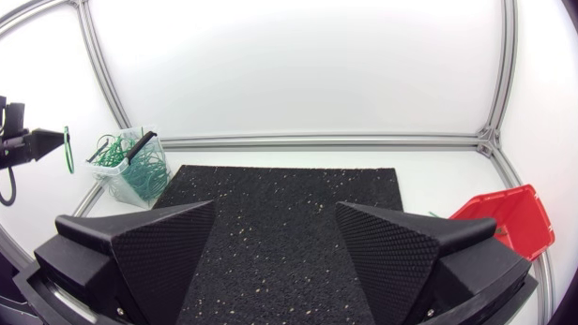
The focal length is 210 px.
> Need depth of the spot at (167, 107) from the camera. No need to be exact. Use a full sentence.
From the viewpoint of this photo, the spot at (167, 107) is 634 millimetres away.
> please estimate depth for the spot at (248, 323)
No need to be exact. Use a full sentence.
The distance from the camera to the spot at (248, 323) is 262 millimetres.
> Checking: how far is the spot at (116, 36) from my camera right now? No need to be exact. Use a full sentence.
From the viewpoint of this photo, the spot at (116, 36) is 455 millimetres away.
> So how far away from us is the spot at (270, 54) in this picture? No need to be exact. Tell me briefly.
The spot at (270, 54) sits 471 millimetres from the camera.
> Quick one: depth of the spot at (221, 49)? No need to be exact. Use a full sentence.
The camera's distance to the spot at (221, 49) comes out to 475 millimetres.
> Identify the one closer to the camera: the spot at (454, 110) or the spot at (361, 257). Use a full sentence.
From the camera's viewpoint, the closer of the spot at (454, 110) and the spot at (361, 257) is the spot at (361, 257).
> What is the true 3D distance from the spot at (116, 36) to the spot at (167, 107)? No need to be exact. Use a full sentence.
A straight line from the spot at (116, 36) to the spot at (167, 107) would be 345 millimetres long.
